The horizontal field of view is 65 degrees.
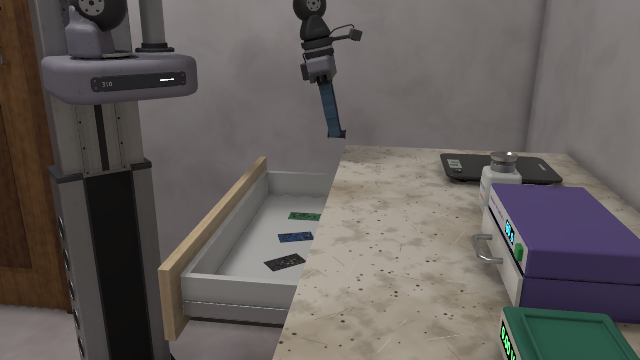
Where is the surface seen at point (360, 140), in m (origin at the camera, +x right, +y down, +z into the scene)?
(0.130, -0.127, 1.618)

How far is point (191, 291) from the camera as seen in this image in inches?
29.92

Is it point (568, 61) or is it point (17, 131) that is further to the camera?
point (17, 131)

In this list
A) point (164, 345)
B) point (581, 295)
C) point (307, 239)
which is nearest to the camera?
point (581, 295)

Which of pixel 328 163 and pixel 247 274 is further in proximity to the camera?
pixel 328 163

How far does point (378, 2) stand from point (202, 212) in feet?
3.002

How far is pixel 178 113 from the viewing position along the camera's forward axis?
5.485 ft

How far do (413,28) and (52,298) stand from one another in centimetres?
166.4

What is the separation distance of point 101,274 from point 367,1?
3.441ft

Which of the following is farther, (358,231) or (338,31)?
(338,31)

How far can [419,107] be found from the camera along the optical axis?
1560 mm

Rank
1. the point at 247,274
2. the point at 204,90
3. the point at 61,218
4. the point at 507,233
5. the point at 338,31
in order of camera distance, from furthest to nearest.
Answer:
the point at 204,90 → the point at 338,31 → the point at 61,218 → the point at 247,274 → the point at 507,233

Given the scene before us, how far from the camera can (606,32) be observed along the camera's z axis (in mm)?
1016

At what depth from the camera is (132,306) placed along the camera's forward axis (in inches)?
52.13

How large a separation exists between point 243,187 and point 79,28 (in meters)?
0.438

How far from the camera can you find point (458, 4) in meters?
1.453

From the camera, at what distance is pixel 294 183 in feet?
4.083

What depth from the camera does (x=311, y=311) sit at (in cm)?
56.2

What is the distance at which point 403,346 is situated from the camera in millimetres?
504

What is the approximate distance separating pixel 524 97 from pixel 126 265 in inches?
48.12

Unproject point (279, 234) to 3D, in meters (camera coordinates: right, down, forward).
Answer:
(-0.084, 0.112, 1.038)

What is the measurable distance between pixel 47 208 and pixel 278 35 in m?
1.059

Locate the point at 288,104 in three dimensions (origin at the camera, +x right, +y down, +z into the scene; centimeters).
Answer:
(-10.1, -24.2, 161.2)
